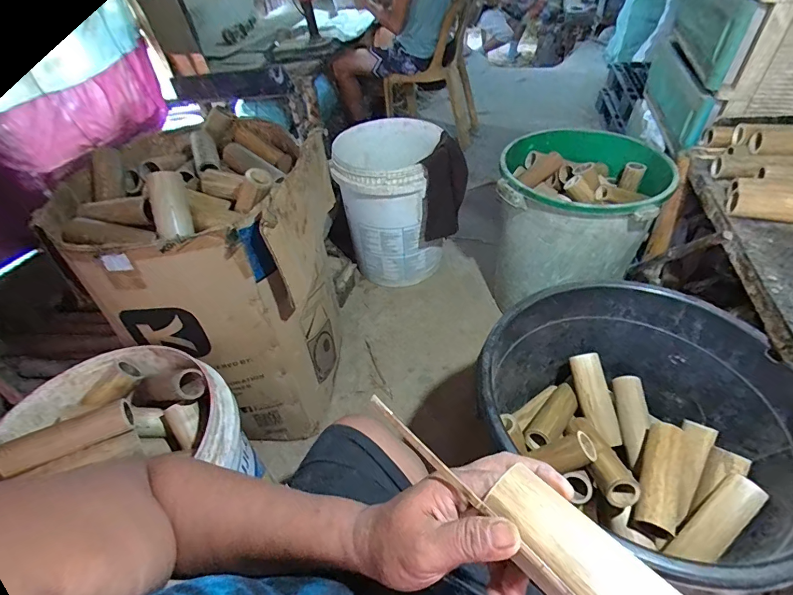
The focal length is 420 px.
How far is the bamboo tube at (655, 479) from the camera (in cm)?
68.6
